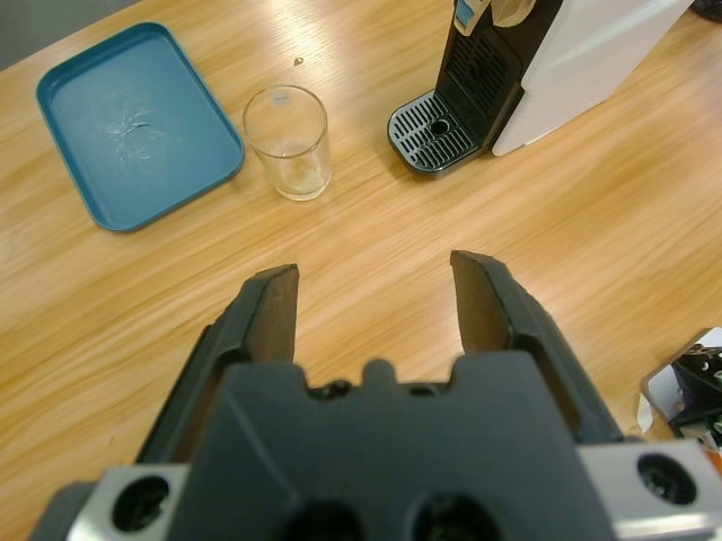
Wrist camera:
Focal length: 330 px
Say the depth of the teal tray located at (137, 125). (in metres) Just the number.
0.370
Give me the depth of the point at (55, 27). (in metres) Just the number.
1.326
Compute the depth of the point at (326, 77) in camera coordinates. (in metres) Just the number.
0.389
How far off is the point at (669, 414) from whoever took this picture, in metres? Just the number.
0.314
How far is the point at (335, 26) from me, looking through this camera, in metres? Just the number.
0.405
